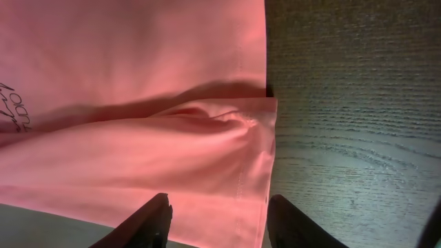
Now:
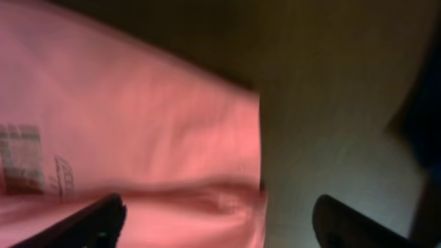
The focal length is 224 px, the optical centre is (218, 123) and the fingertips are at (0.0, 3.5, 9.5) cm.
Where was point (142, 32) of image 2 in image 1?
out of view
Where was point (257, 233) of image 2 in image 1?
[263, 154]
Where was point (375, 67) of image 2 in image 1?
out of view
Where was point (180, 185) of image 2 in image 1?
[157, 103]
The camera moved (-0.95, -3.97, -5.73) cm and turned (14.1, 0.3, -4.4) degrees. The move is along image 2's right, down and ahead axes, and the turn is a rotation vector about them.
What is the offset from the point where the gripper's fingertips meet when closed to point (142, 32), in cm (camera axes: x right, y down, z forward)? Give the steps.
Same point in image 1: out of view, so can't triangulate
Depth by eye ≈ 21.0 cm
Right of the camera = (x - centre x) * depth / focal length = (142 - 218) * 21.0 / 224 = -7.1 cm
Down from the camera = (y - centre y) * depth / focal length = (32 - 123) * 21.0 / 224 = -8.5 cm
From the fingertips = (right, down, depth) - fingertips = (-7.1, -8.5, 21.0) - (0.0, 3.5, 9.5) = (-7.1, -12.0, 11.5) cm
Between the fingers? no
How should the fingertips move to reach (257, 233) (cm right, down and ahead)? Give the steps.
Same point in image 1: (263, 154)
Lens distortion: small, but the shift is too small to rely on once the turn is undone
Depth by eye ≈ 21.1 cm
Right of the camera = (x - centre x) * depth / focal length = (257 - 218) * 21.1 / 224 = 3.7 cm
Down from the camera = (y - centre y) * depth / focal length = (233 - 123) * 21.1 / 224 = 10.4 cm
From the fingertips = (right, down, depth) - fingertips = (3.7, 10.4, 21.1) - (0.0, 3.5, 9.5) = (3.7, 6.9, 11.6) cm
Between the fingers? no
